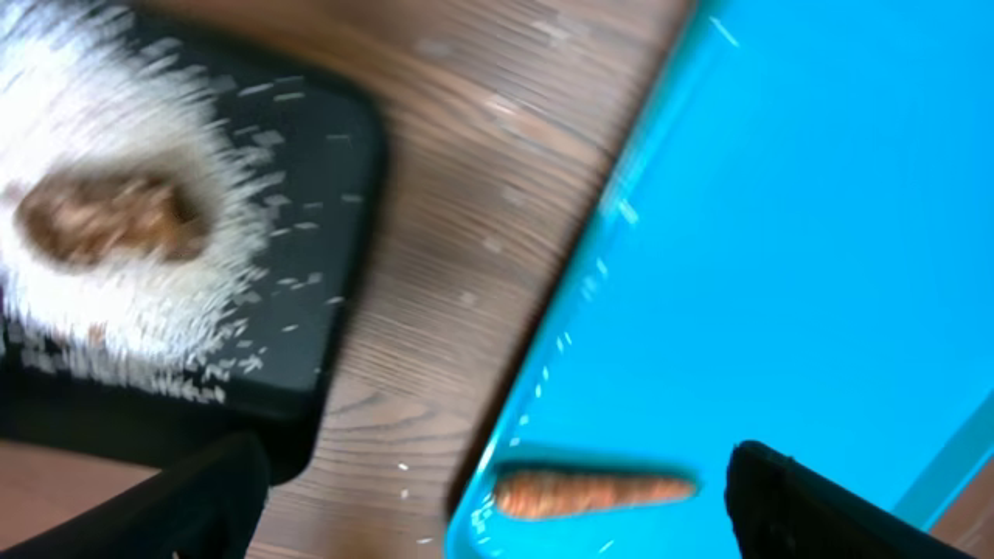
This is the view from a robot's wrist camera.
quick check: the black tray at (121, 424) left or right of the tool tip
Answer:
Left, that's it.
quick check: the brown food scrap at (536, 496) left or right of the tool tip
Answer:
Right, that's it.
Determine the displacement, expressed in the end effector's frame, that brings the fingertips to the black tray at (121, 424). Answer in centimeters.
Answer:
Move 19.0cm to the left, 10.5cm down and 12.4cm forward.
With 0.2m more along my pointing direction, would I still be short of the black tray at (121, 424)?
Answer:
no
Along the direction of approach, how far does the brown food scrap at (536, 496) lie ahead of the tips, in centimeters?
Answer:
12.0cm in the pointing direction.
